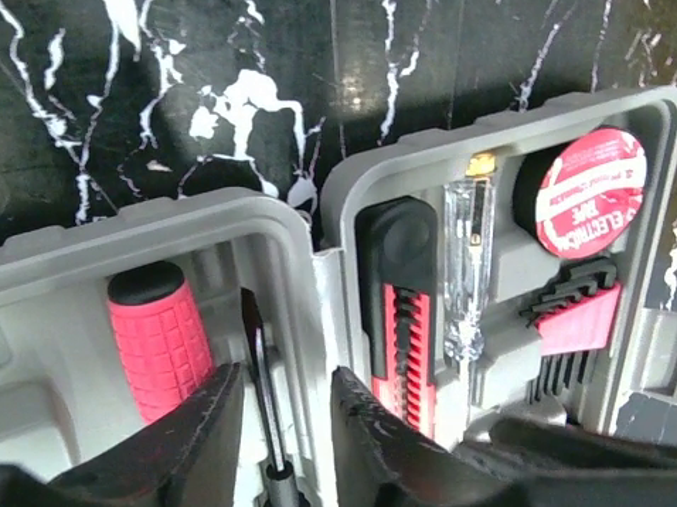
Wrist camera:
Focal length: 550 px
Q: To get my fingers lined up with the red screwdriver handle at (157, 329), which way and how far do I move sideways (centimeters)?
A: Maybe 3.0 cm to the left.
